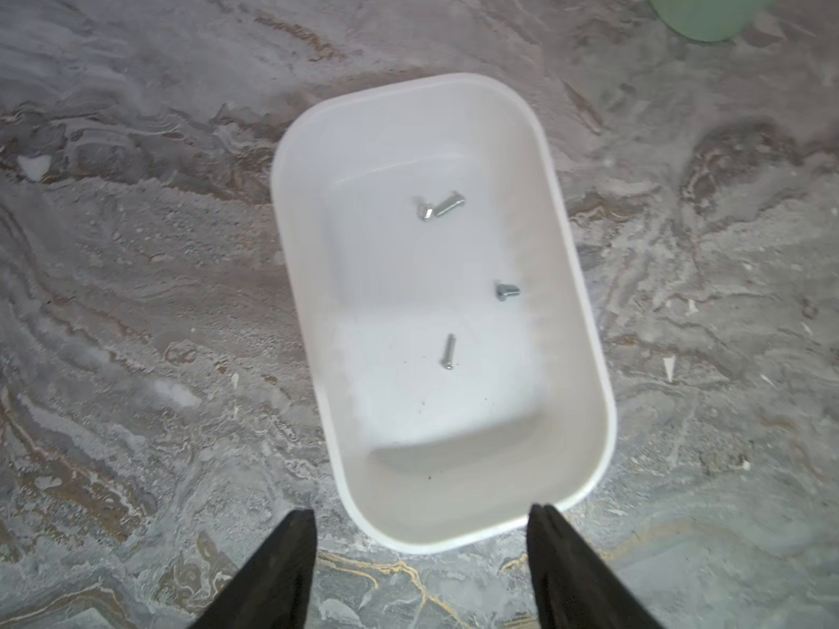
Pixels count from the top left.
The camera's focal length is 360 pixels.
Is the shallow white box near [467, 443]'s width bigger than 7.3 cm?
Answer:
yes
Quick one: depth of the small silvery screw near [502, 290]? (Unit: cm) No need to be exact.
Answer:
26
Check the length of the shallow white box near [467, 443]. (Unit: cm) No need to be exact.
Answer:
24
